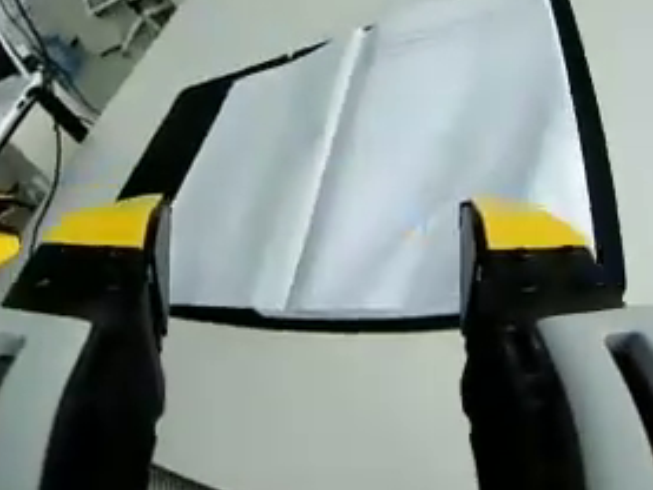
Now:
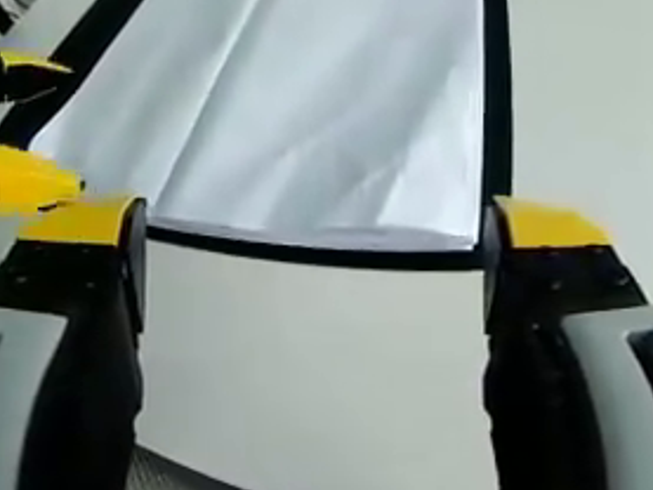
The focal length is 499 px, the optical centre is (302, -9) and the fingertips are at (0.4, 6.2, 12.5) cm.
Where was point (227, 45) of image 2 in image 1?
[328, 134]
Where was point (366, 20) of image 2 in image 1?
[458, 90]
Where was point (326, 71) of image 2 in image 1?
[432, 147]
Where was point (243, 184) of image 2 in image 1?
[374, 266]
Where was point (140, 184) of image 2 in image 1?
[269, 278]
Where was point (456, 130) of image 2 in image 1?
[563, 182]
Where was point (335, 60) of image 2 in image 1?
[439, 135]
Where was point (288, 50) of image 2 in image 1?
[390, 130]
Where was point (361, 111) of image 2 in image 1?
[474, 180]
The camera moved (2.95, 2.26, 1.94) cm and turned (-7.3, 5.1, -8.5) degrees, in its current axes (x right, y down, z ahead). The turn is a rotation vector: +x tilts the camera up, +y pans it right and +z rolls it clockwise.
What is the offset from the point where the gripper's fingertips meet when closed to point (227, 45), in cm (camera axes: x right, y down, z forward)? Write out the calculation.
Match in image 1: (328, 134)
Lens distortion: small
Without the rotation = (328, 134) rotated by (7.3, -5.1, 8.5) degrees = (267, 67)
Disparity in x = 267 − 227 = 40 px
Pixels from centre = 267 − 302 = -35 px
Depth = (focal length × move right − pixels from centre × move ahead) ÷ disparity = (499 × 2.95 − (-35) × 1.94) ÷ 40 = (1472.05 − (-67.9)) ÷ 40 = 1539.95 ÷ 40 = 38.5 cm
Right of the camera = (x − centre x) × depth ÷ focal length = (227 − 302) × 38.5 ÷ 499 = -5.8 cm
Down from the camera = (y − centre y) × depth ÷ focal length = (45 − (-9)) × 38.5 ÷ 499 = 4.2 cm
From the fingertips = (right, down, depth) − fingertips = (-5.8, 4.2, 38.5) − (0.4, 6.2, 12.5) = (-6.2, -2.0, 26.0) cm
Would closing now pinch that exact spot? no
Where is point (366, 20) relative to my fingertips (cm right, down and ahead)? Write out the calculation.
Match in image 1: (458, 90)
Lens distortion: too large to triangulate
Depth by eye ≈ 34.6 cm
Right of the camera = (x − centre x) × depth ÷ focal length = (366 − 302) × 34.6 ÷ 499 = 4.4 cm
Down from the camera = (y − centre y) × depth ÷ focal length = (20 − (-9)) × 34.6 ÷ 499 = 2.0 cm
From the fingertips = (right, down, depth) − fingertips = (4.4, 2.0, 34.6) − (0.4, 6.2, 12.5) = (4.0, -4.2, 22.1) cm
Would closing now pinch that exact spot? no
